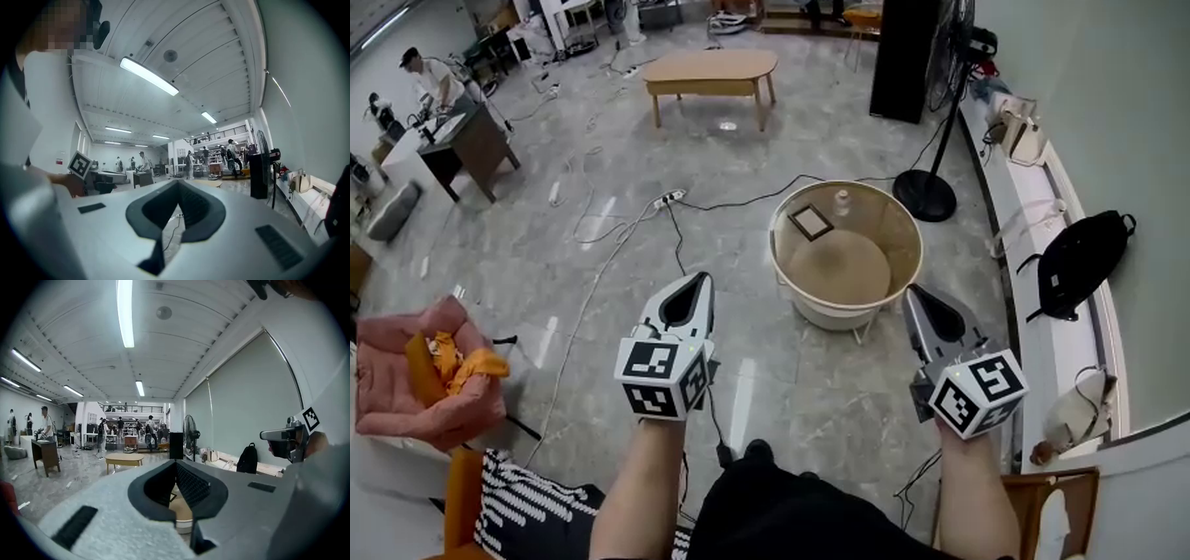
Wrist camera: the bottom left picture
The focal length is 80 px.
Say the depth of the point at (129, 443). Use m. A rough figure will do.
3.70
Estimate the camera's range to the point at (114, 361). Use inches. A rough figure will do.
64
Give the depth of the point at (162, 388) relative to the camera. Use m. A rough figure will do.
3.50
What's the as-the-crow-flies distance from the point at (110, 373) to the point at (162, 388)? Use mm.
2083
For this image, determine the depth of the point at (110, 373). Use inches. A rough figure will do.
81
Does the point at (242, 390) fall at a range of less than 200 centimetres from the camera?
Yep.
